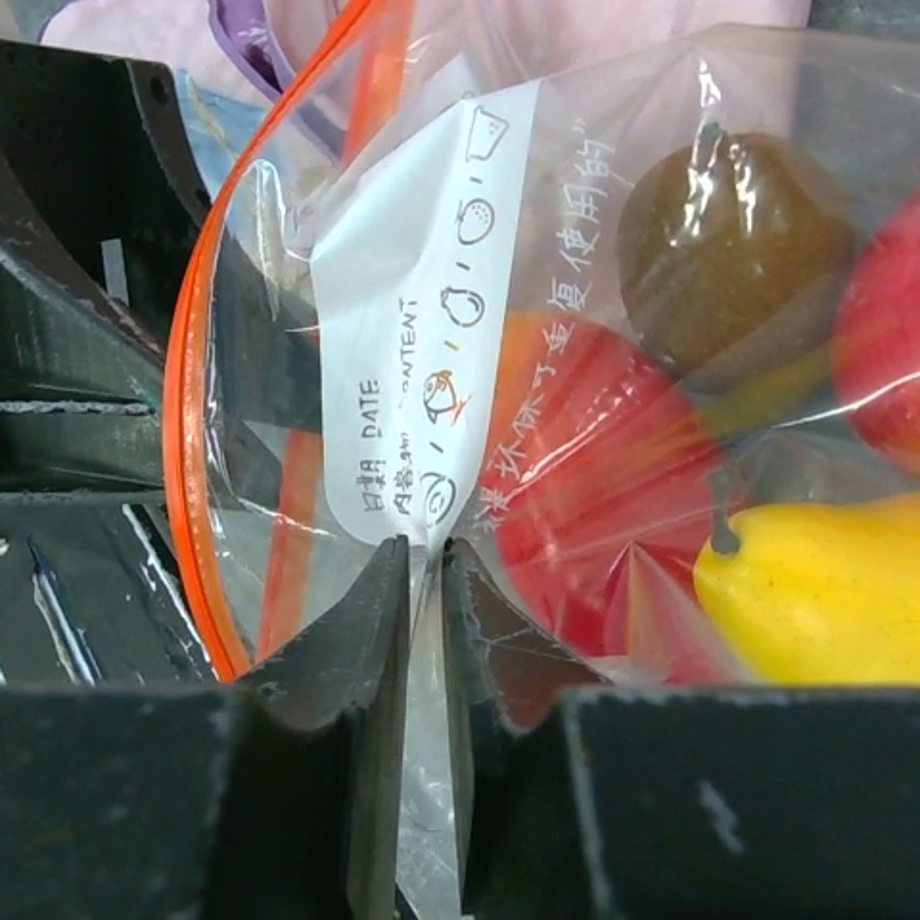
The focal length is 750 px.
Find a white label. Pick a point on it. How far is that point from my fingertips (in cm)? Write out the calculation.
Where the fingertips would meet: at (423, 547), depth ≈ 14.9 cm
White label: at (409, 269), depth ≈ 15.1 cm
Forward = object depth - fingertip depth = 15.1 - 14.9 = 0.2 cm
Right of the fingertips ≈ -0.3 cm
Down from the fingertips ≈ -5.6 cm
Distance = sqrt(forward^2 + right^2 + down^2) = sqrt(0.2^2 + (-0.3)^2 + (-5.6)^2) = 5.6 cm
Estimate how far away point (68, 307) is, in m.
0.157
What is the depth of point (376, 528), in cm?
15.1
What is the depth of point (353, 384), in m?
0.154
